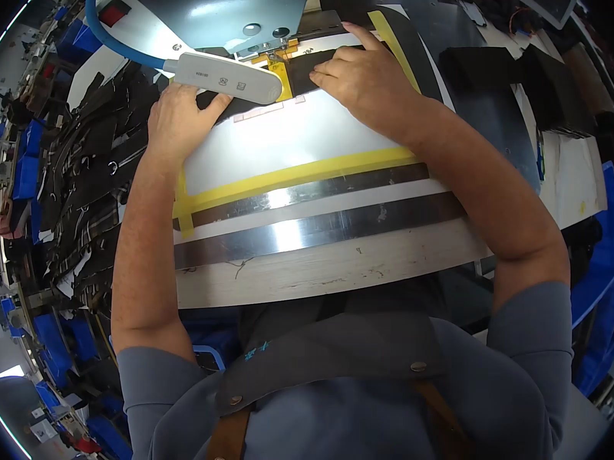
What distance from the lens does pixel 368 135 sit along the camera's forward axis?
0.866 ft

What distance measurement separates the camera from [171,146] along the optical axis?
21.7 centimetres

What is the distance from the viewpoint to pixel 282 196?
28.5 centimetres

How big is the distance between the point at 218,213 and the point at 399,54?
0.34m

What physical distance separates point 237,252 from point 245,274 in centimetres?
5.5

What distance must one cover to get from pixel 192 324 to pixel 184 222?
0.48 m

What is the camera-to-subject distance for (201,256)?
355mm

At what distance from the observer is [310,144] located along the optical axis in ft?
0.90

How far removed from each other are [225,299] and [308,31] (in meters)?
0.41

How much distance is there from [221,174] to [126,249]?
155mm

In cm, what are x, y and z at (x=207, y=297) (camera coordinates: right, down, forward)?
(-14.9, 10.1, 32.0)

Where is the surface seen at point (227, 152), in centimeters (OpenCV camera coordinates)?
(-10.4, -10.2, 28.7)

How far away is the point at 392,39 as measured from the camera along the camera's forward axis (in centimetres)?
24.0

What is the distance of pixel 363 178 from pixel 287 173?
0.302 ft

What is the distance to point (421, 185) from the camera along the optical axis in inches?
10.23

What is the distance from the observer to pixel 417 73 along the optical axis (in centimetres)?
24.4

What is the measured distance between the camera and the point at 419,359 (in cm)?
16.4

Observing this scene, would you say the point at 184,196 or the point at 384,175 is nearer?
the point at 384,175

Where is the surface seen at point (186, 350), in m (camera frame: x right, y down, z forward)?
(-0.151, 0.151, 0.240)
